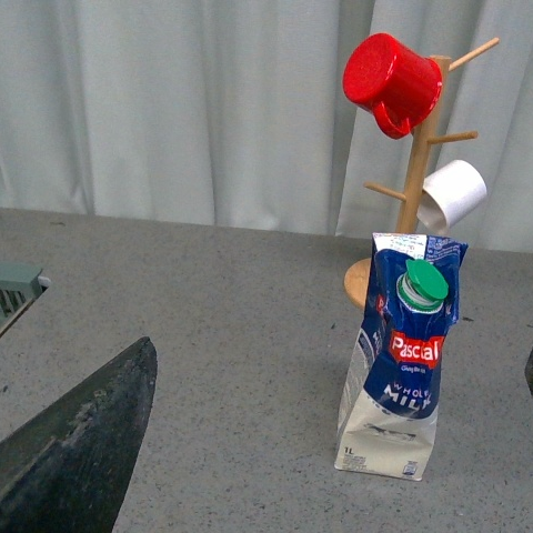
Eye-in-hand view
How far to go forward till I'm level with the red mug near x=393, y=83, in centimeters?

around 35.1 centimeters

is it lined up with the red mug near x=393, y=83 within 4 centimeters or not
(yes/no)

no

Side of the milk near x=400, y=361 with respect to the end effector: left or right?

right

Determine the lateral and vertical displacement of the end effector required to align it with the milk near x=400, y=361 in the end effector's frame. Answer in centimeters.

5.6 centimeters right / 11.8 centimeters down

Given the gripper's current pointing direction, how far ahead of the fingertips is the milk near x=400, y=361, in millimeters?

around 136 millimeters

